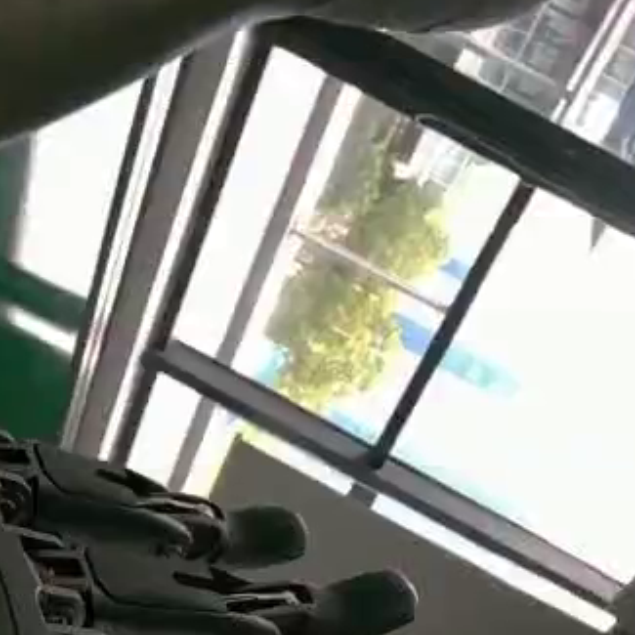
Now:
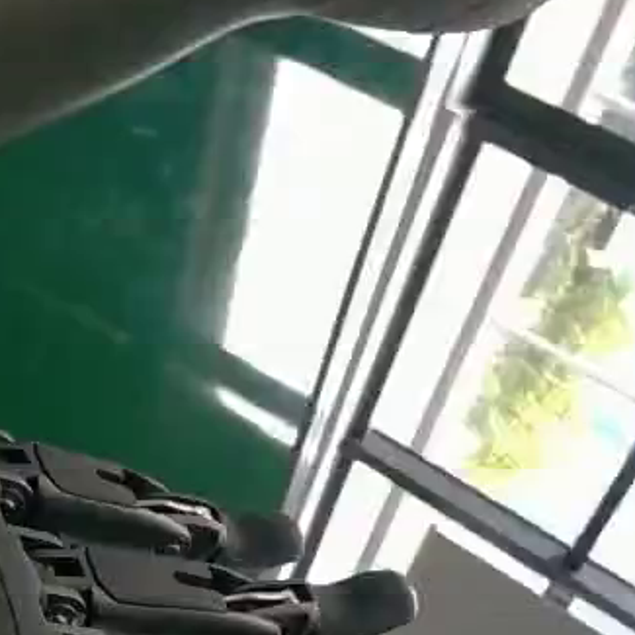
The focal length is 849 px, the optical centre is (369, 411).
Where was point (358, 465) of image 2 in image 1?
[163, 378]
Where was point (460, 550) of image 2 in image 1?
[266, 456]
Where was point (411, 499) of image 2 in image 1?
[220, 409]
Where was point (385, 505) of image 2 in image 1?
[195, 416]
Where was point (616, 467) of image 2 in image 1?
[412, 369]
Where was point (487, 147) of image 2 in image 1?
[278, 51]
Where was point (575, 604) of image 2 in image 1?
[378, 501]
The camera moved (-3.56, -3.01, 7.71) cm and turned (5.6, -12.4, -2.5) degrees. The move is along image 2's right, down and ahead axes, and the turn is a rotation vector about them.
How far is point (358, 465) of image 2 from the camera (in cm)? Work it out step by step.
Same point in image 1: (163, 378)
Lens distortion: small
Without the rotation = (163, 378) rotated by (-5.6, 12.4, 2.5) degrees = (350, 456)
Shift in y = 456 - 465 = -9 px, too small to triangulate
Estimated depth ≈ 368.4 cm
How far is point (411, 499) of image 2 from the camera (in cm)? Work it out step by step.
Same point in image 1: (220, 409)
Lens distortion: small
Without the rotation = (220, 409) rotated by (-5.6, 12.4, 2.5) degrees = (404, 490)
Shift in y = 490 - 499 = -9 px, too small to triangulate
Estimated depth ≈ 364.1 cm
